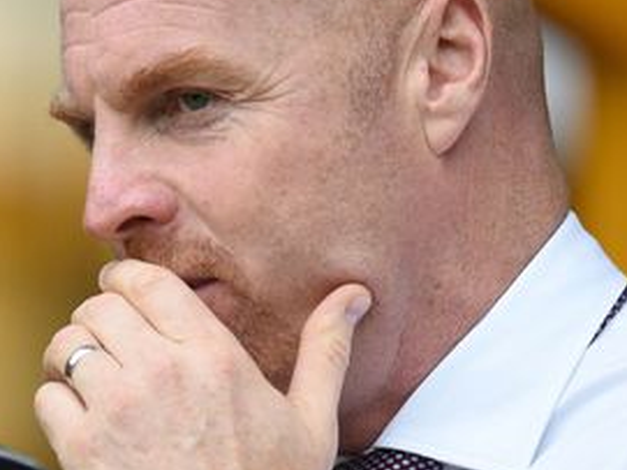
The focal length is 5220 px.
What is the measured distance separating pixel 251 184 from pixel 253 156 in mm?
29

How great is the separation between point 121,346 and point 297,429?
255 millimetres

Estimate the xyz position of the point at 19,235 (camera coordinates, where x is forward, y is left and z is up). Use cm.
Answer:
(1505, 85, 0)

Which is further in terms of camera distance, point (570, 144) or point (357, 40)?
point (570, 144)

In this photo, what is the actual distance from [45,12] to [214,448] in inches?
418

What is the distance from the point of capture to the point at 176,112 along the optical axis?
548cm

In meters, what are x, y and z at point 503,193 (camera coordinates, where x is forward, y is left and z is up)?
(5.71, -0.21, 0.05)

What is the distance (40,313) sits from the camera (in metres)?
15.3

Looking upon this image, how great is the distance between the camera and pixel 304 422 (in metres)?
5.01

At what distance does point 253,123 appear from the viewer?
5392 millimetres

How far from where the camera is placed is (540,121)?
586 cm

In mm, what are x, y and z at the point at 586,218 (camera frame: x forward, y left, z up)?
(12196, -636, 38)

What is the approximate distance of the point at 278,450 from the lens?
4.94m

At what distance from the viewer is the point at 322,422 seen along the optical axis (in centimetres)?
502

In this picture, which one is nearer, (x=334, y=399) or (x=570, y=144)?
(x=334, y=399)

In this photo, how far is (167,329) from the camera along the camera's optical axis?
517 centimetres

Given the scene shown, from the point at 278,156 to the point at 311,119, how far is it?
5 centimetres

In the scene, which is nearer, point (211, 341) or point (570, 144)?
point (211, 341)

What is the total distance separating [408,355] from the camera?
567 centimetres

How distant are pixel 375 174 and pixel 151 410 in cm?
57

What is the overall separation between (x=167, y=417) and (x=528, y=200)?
885 millimetres
